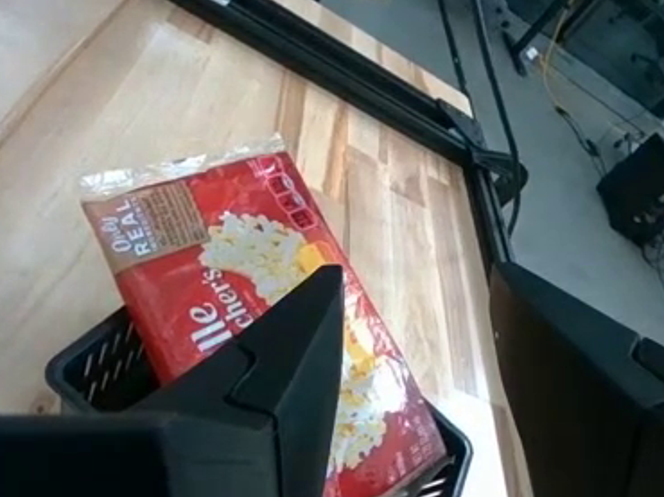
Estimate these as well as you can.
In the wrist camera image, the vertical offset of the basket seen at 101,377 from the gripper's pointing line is 3.2 inches down.
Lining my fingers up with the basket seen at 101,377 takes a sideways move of 4.4 inches left.
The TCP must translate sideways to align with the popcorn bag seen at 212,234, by 3.1 inches left.
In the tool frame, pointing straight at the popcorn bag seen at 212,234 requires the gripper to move down.
